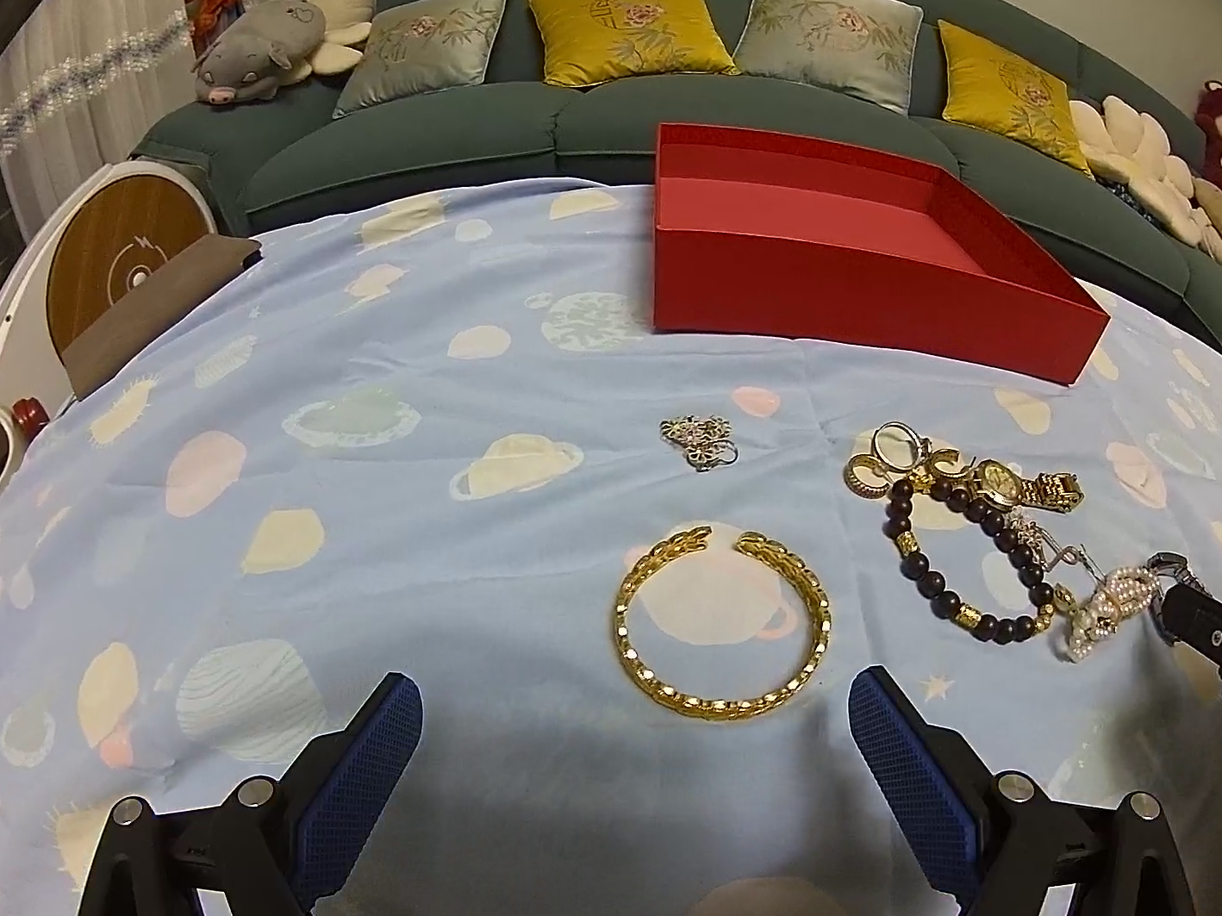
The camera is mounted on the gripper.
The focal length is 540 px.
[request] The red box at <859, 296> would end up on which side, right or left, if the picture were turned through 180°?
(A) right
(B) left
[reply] (B) left
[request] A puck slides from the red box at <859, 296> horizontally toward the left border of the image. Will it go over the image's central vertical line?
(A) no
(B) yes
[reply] (B) yes
